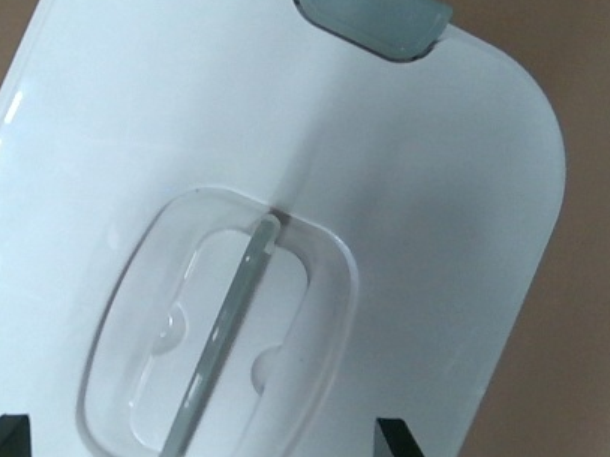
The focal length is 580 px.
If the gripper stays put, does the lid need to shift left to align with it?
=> yes
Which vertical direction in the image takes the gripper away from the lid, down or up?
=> down
